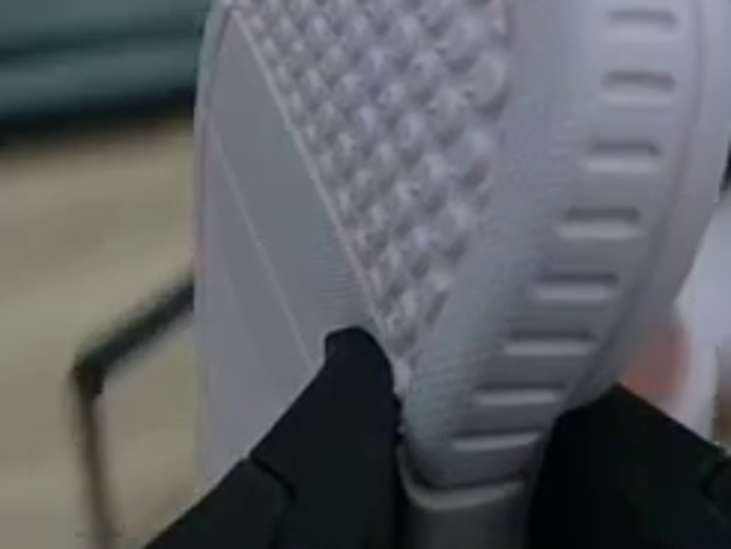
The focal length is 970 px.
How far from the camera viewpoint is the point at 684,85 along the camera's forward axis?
0.263 ft

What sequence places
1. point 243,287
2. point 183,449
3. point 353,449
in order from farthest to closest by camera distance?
point 183,449 → point 243,287 → point 353,449

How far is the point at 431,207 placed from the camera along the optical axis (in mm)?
94

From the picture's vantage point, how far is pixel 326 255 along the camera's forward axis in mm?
111

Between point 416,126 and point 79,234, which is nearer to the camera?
point 416,126

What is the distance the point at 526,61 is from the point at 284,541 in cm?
4.5

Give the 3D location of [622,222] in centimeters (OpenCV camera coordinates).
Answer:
(2.1, -0.4, 8.1)

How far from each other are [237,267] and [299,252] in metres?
0.021

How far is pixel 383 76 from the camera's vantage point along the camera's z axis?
103mm

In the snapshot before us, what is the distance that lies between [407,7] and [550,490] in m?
0.051

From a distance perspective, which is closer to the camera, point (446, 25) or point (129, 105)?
point (446, 25)

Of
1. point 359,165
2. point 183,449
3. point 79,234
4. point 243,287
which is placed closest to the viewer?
point 359,165

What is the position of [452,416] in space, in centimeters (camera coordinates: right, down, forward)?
(0.8, 1.2, 8.6)

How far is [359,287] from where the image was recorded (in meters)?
0.105

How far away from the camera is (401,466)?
0.091 metres

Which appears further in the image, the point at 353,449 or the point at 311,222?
the point at 311,222

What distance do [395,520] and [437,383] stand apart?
0.040 ft

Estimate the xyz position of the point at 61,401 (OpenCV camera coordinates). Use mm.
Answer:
(-132, 55, 423)

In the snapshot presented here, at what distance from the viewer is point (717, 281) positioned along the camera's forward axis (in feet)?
1.489

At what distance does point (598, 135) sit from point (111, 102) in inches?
19.31

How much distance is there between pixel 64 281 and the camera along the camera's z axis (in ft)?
1.509

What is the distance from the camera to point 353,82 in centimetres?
10.7
